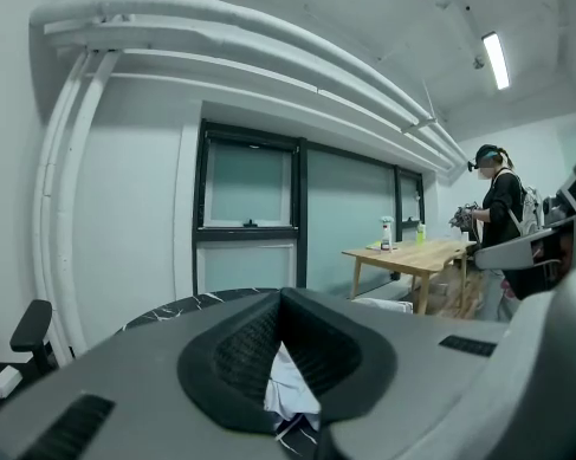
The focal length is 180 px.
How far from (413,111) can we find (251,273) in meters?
2.030

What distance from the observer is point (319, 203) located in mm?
1729

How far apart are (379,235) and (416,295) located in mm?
894

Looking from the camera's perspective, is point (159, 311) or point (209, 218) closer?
point (159, 311)

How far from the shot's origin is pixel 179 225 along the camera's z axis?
0.904 metres

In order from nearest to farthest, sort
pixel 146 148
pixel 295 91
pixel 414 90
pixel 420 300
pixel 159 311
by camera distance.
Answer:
pixel 159 311 < pixel 146 148 < pixel 420 300 < pixel 295 91 < pixel 414 90

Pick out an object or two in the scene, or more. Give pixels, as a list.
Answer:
- cloth (286,380)

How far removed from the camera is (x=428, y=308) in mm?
1665

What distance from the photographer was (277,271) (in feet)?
5.206

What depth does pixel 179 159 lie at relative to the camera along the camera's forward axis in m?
0.863

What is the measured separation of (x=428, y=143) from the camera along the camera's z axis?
6.216ft

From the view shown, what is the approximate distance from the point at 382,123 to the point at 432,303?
2104 millimetres

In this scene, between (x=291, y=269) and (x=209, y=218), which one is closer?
(x=209, y=218)

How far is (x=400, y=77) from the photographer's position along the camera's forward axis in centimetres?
187.1

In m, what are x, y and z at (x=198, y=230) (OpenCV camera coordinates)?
(-0.637, 0.013, 1.193)

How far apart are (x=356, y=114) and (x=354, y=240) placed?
133.9 centimetres

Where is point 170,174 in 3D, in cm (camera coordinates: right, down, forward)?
(-66.0, -29.6, 85.7)

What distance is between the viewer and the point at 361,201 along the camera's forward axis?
2.017 metres
